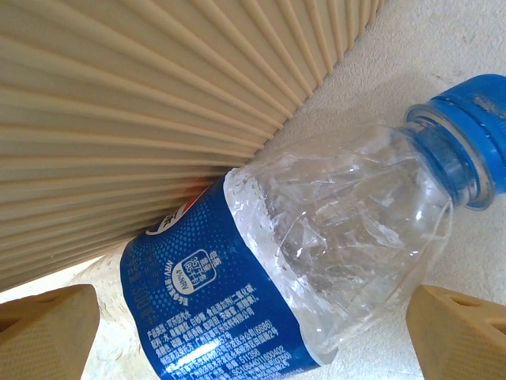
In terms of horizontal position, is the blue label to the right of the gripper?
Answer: no
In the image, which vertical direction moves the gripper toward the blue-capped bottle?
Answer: up
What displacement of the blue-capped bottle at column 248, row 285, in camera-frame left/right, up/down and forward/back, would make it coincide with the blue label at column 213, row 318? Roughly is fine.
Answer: 9mm left, then 9mm down, then 2mm forward
